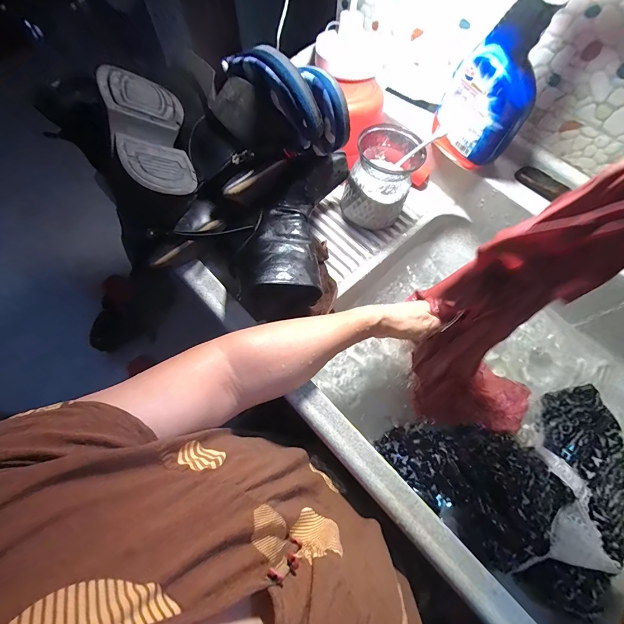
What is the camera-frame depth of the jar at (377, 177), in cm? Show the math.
Edges: (399, 127), (365, 229)
Real size parallel to the image plane ~ 17.6 cm
Size in pixels = sqrt((399 - 365)**2 + (229 - 127)**2) = 108 px
Focal length ~ 310 px
Distance from the camera = focal length * real size / size in pixels = 310 * 17.6 / 108 = 50.5 cm
